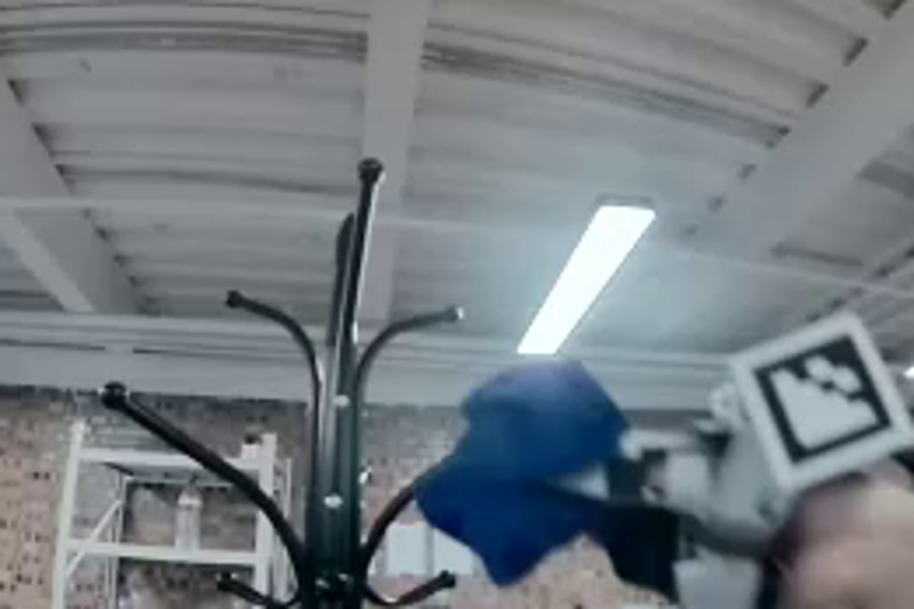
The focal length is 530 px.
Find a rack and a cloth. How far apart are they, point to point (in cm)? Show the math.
Rack: pixel (323, 544), depth ≈ 39.7 cm
Cloth: pixel (534, 425), depth ≈ 24.9 cm
Offset across the image ≈ 19.2 cm
Depth offset = 39.7 − 24.9 = 14.8 cm
Distance = √(offset across the image² + depth offset²) = √(19.2² + 14.8²) = 24.2 cm
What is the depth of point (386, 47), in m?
1.296
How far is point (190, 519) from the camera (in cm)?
212.0
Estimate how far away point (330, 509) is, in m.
0.410
